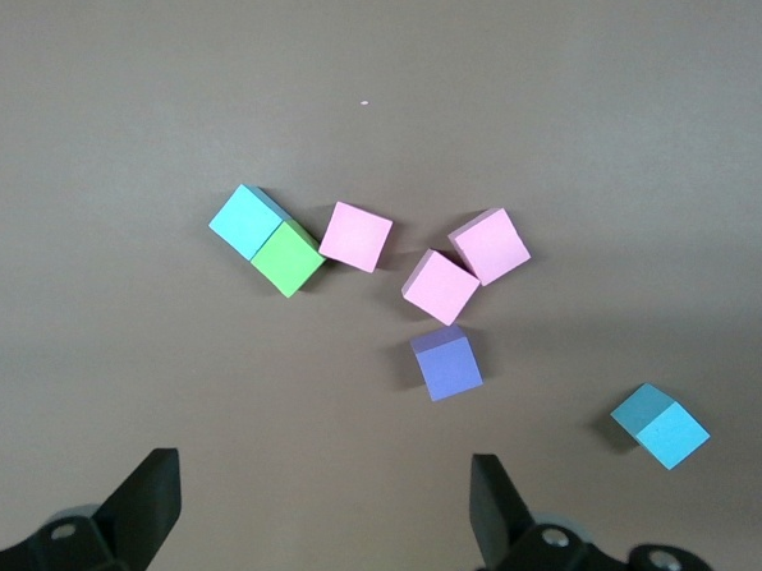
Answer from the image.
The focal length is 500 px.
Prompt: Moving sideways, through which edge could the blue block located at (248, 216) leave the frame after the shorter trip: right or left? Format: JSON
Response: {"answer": "left"}

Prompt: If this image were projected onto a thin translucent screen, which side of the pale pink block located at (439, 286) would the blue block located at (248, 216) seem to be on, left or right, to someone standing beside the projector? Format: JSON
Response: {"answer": "left"}

